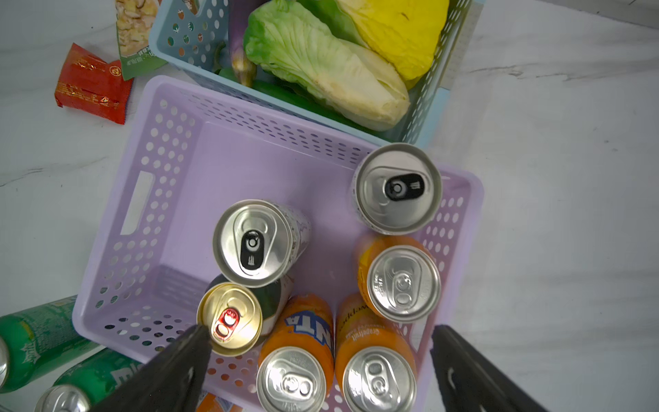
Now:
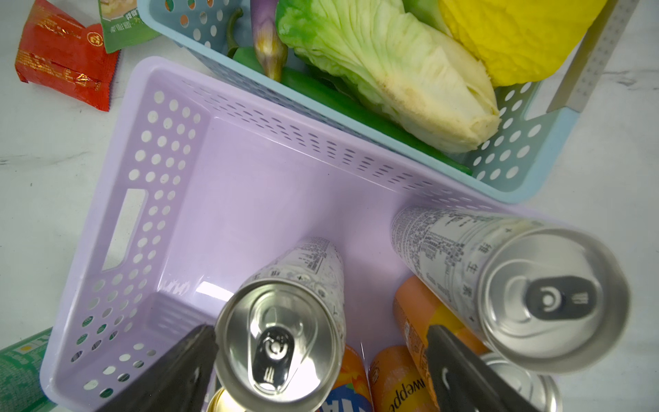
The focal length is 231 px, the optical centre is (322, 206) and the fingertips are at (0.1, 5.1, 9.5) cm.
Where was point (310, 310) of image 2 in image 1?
[271, 217]
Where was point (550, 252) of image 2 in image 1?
[397, 160]
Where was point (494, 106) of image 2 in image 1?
[402, 93]
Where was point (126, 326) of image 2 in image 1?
[136, 290]
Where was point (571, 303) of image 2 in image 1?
[411, 189]
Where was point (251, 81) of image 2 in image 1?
[230, 89]
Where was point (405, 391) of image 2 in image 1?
[354, 311]
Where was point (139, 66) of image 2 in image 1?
[149, 82]
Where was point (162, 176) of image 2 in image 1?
[166, 165]
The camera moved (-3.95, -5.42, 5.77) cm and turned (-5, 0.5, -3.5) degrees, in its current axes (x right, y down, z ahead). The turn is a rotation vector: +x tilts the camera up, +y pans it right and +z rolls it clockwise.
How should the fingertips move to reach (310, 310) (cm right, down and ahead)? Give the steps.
Match in image 1: (271, 217)
Lens distortion: small
Corrected for the turn = (271, 217) rotated by (5, -0.5, 3.5) degrees = (269, 194)
Parallax in y = 194 - 310 = -116 px
Pixels from centre = 194 - 206 = -12 px
Depth = (focal length * move down - pixels from centre * move ahead) / parallax = (231 * (-5.42) - (-12) * 5.77) / (-116) = (-1252.02 - (-69.24)) / (-116) = -1182.78 / (-116) = 10.2 cm
Right of the camera ~ -0.5 cm
Down from the camera ~ 4.3 cm
Offset = (right, down, depth) - fingertips = (-0.5, 4.3, 10.2) - (0.1, 5.1, 9.5) = (-0.6, -0.8, 0.7) cm
Between the fingers? maybe
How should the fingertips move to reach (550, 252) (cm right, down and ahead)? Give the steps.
Match in image 1: (397, 160)
Lens distortion: small
Corrected for the turn = (397, 160) rotated by (5, -0.5, 3.5) degrees = (400, 144)
Parallax in x = 400 - 550 = -150 px
Pixels from centre = 400 - 322 = 78 px
Depth = (focal length * move right - pixels from centre * move ahead) / parallax = (231 * (-3.95) - 78 * 5.77) / (-150) = (-912.45 - 450.06) / (-150) = -1362.51 / (-150) = 9.1 cm
Right of the camera = (x - centre x) * depth / focal length = (550 - 322) * 9.1 / 231 = 9.0 cm
Down from the camera = (y - centre y) * depth / focal length = (252 - 206) * 9.1 / 231 = 1.8 cm
Offset = (right, down, depth) - fingertips = (9.0, 1.8, 9.1) - (0.1, 5.1, 9.5) = (8.9, -3.3, -0.4) cm
Between the fingers? no
